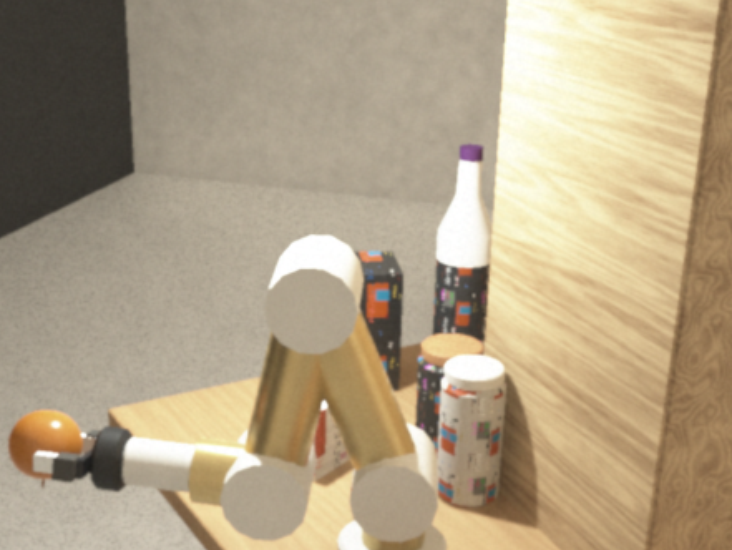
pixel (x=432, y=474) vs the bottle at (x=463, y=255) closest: pixel (x=432, y=474)
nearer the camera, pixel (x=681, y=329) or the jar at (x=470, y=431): pixel (x=681, y=329)
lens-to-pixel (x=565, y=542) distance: 1118 millimetres
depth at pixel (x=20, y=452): 1032 millimetres
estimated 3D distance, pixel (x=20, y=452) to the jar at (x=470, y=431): 448 millimetres
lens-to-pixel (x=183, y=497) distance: 1203 millimetres
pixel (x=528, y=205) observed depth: 1116 millimetres
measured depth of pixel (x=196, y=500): 1037 millimetres
